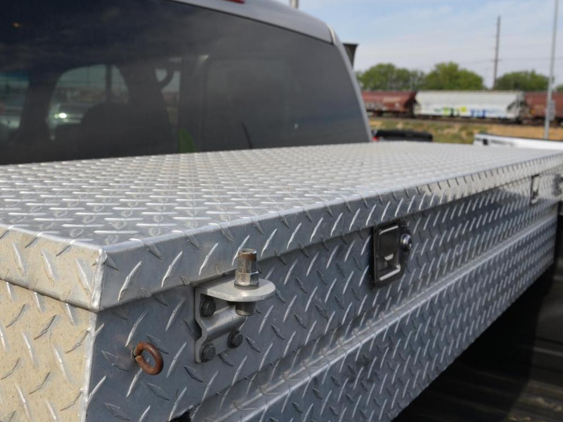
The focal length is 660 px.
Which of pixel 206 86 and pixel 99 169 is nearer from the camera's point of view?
pixel 99 169

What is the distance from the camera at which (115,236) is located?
2.88 ft

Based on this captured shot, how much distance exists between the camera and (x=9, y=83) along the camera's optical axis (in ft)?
5.47

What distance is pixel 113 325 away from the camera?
2.73ft

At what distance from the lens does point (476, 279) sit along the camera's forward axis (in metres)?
2.04

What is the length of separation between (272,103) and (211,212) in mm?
1558

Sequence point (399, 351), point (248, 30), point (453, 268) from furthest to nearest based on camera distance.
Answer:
point (248, 30), point (453, 268), point (399, 351)

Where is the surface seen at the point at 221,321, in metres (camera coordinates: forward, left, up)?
(0.97, 0.09, -0.16)

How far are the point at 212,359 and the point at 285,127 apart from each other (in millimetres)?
1761

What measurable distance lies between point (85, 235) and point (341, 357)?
665 millimetres

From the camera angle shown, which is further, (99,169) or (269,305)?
(99,169)

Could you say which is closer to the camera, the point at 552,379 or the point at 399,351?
the point at 399,351

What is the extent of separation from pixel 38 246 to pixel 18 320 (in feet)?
0.44

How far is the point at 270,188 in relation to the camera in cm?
140

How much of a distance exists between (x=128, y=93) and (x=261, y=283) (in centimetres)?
117

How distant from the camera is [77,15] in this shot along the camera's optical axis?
1.82 meters

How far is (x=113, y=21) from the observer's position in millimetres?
1917

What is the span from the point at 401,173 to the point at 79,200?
0.92 meters

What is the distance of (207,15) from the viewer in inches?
88.6

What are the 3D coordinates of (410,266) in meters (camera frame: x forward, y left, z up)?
(1.61, -0.31, -0.13)

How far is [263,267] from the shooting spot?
1094mm

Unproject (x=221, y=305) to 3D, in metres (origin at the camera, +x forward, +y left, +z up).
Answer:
(0.98, 0.09, -0.14)

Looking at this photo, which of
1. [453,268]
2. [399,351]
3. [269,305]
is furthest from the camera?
[453,268]
